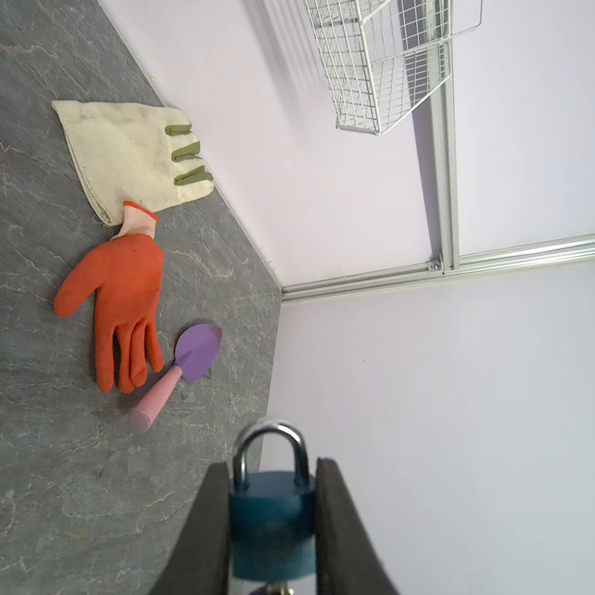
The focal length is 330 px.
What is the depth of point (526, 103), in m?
0.475
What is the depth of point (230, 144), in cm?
59.4
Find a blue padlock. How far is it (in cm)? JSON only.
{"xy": [269, 497], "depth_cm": 7.7}
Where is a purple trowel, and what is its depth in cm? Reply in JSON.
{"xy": [197, 348], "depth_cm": 49.7}
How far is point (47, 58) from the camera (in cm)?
35.1
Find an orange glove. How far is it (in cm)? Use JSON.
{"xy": [121, 269], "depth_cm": 37.4}
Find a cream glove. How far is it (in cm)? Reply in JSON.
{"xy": [134, 145], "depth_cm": 43.2}
